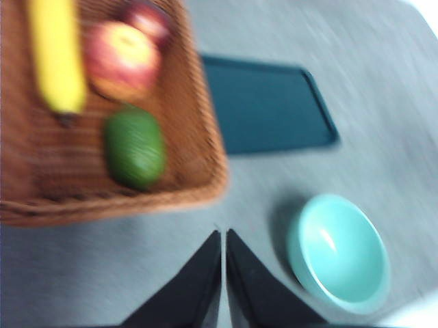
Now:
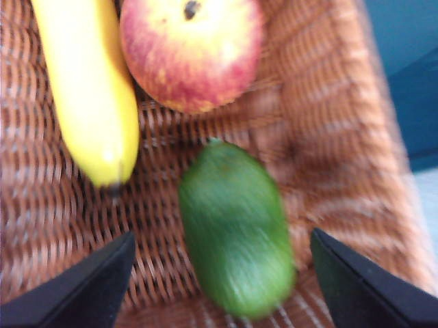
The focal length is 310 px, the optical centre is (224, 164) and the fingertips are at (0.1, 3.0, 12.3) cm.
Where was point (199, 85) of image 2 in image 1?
[128, 75]
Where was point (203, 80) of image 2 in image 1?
[130, 73]
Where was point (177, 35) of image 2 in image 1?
[122, 50]
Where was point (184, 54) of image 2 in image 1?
[124, 58]
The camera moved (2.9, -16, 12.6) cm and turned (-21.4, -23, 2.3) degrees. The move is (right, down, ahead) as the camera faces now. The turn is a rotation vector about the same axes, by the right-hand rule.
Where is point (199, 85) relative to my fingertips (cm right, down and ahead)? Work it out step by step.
Same point in image 1: (128, 75)
Lens distortion: small
Corrected for the turn = (128, 75) rotated by (21.4, 23, -2.3) degrees = (244, -63)
Shift in y = -63 - 85 = -148 px
Pixels from centre = -63 - 164 = -227 px
Depth = (focal length * move down - pixels from centre * move ahead) / shift = (310 * (-16) - (-227) * 12.6) / (-148) = (-4960 - (-2860.2)) / (-148) = -2099.8 / (-148) = 14.2 cm
Right of the camera = (x - centre x) * depth / focal length = (199 - 224) * 14.2 / 310 = -1.1 cm
Down from the camera = (y - centre y) * depth / focal length = (85 - 164) * 14.2 / 310 = -3.6 cm
Offset = (right, down, depth) - fingertips = (-1.1, -3.6, 14.2) - (0.1, 3.0, 12.3) = (-1.2, -6.6, 1.9) cm
Would closing now pinch that exact spot? no
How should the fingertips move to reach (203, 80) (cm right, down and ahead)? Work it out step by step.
Same point in image 1: (130, 73)
Lens distortion: small
Corrected for the turn = (130, 73) rotated by (21.4, 23, -2.3) degrees = (246, -67)
Shift in y = -67 - 80 = -147 px
Pixels from centre = -67 - 164 = -231 px
Depth = (focal length * move down - pixels from centre * move ahead) / shift = (310 * (-16) - (-231) * 12.6) / (-147) = (-4960 - (-2910.6)) / (-147) = -2049.4 / (-147) = 13.9 cm
Right of the camera = (x - centre x) * depth / focal length = (203 - 224) * 13.9 / 310 = -0.9 cm
Down from the camera = (y - centre y) * depth / focal length = (80 - 164) * 13.9 / 310 = -3.8 cm
Offset = (right, down, depth) - fingertips = (-0.9, -3.8, 13.9) - (0.1, 3.0, 12.3) = (-1.0, -6.8, 1.6) cm
Would closing now pinch that exact spot? no
